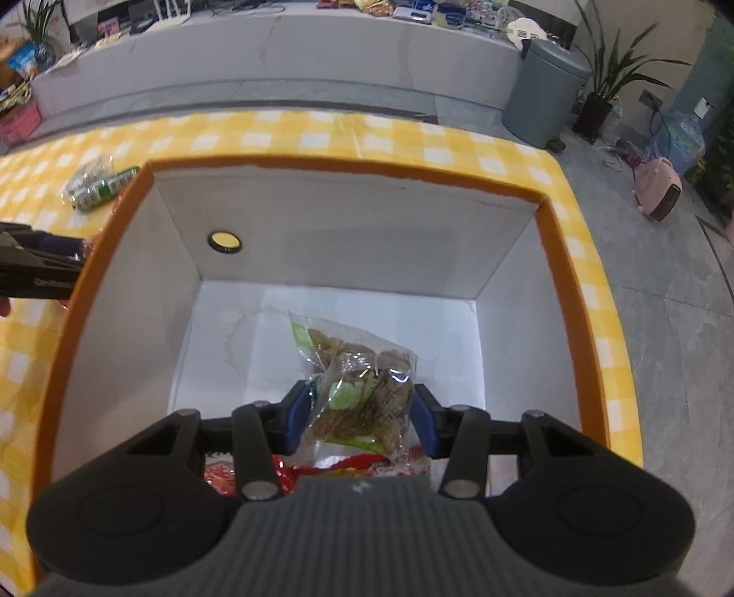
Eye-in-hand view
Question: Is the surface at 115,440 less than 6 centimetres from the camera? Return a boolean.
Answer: false

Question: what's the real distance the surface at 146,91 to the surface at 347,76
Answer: approximately 95.6 centimetres

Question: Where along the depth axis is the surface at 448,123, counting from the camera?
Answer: approximately 106.0 centimetres

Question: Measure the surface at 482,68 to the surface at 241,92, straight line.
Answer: approximately 93.4 centimetres

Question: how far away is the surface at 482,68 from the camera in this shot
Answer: approximately 100.0 centimetres

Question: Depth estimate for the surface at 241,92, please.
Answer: approximately 109.3 centimetres

